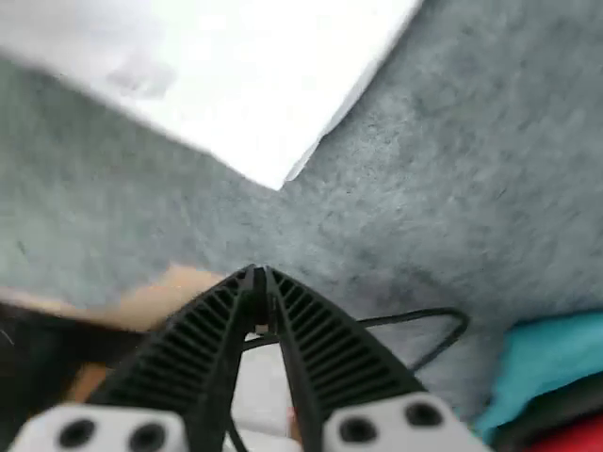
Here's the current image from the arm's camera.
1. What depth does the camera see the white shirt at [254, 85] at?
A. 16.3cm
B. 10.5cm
A.
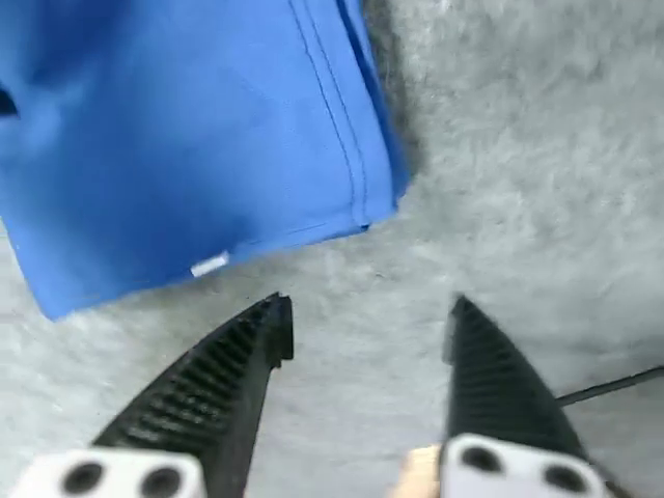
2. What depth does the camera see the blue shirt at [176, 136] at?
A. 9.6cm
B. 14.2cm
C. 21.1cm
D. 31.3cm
C.
